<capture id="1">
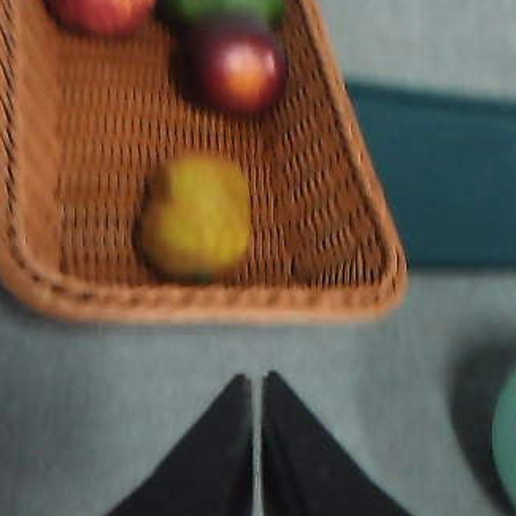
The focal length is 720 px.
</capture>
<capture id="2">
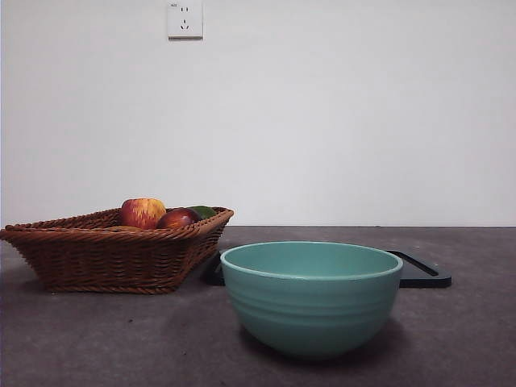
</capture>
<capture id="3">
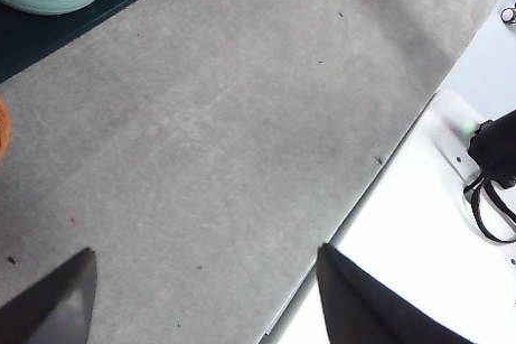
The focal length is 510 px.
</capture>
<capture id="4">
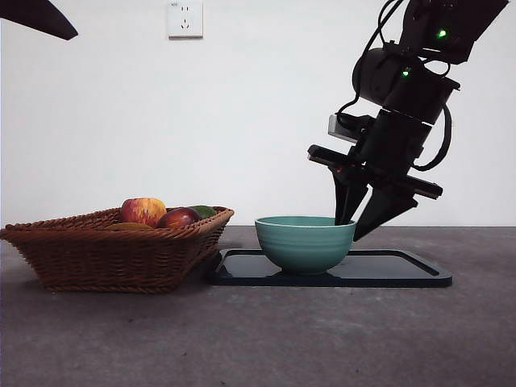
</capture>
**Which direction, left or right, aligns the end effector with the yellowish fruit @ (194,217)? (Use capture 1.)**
left

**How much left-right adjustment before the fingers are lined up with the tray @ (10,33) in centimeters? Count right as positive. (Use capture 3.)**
-14.3

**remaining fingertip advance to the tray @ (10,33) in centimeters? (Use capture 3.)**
26.4

